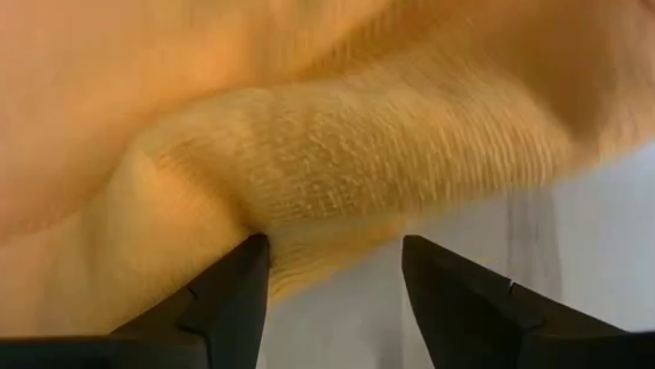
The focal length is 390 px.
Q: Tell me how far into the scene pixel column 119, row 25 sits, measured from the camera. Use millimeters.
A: 105 millimeters
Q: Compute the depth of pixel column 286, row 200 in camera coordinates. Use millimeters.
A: 100 millimeters
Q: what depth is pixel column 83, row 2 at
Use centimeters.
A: 10.4 centimeters
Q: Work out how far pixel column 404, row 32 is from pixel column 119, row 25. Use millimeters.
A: 80 millimeters
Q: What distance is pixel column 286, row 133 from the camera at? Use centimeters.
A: 9.7 centimeters
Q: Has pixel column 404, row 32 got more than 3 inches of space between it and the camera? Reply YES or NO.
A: YES
